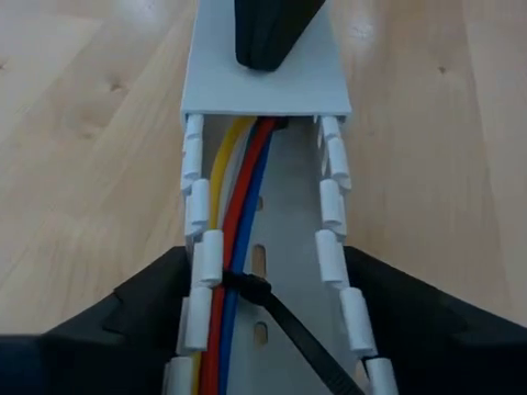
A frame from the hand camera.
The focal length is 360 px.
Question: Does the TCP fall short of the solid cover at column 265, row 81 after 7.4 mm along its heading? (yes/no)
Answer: yes

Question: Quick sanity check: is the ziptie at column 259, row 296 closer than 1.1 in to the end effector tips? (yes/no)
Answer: yes

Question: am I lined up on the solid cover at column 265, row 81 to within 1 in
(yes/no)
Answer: no

